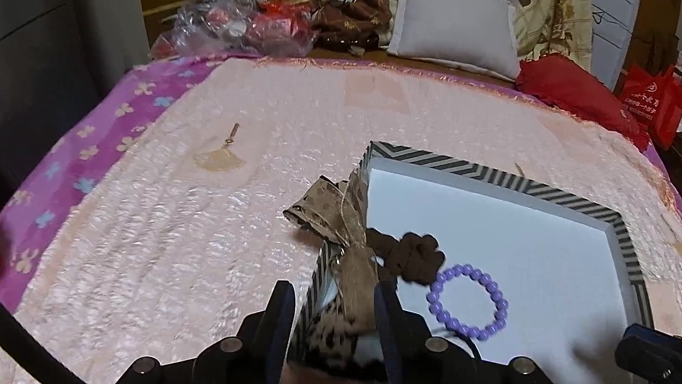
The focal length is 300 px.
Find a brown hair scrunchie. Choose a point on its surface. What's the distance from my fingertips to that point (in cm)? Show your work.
Where the fingertips would meet: at (335, 290), depth ≈ 13.1 cm
Brown hair scrunchie: at (414, 258), depth ≈ 21.7 cm
Ahead = object depth - fingertip depth = 21.7 - 13.1 = 8.6 cm
Right of the fingertips ≈ 5.9 cm
Down from the fingertips ≈ -0.1 cm
Distance = √(ahead² + right² + down²) = √(8.6² + 5.9² + (-0.1)²) = 10.4 cm
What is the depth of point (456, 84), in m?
0.51
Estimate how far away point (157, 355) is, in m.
0.18
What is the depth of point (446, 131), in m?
0.39
